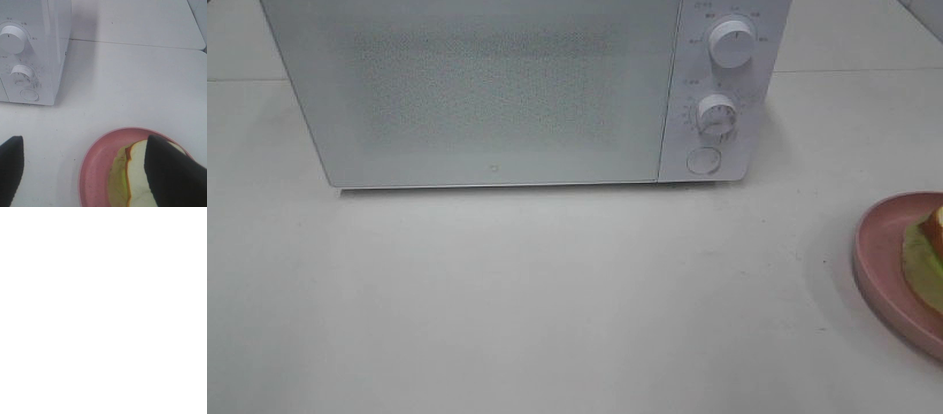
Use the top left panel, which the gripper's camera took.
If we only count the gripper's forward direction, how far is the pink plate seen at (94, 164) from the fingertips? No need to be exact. about 21 centimeters
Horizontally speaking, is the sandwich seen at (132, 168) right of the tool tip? yes
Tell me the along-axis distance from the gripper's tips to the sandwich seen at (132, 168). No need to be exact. about 17 centimeters
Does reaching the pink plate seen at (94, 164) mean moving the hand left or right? right
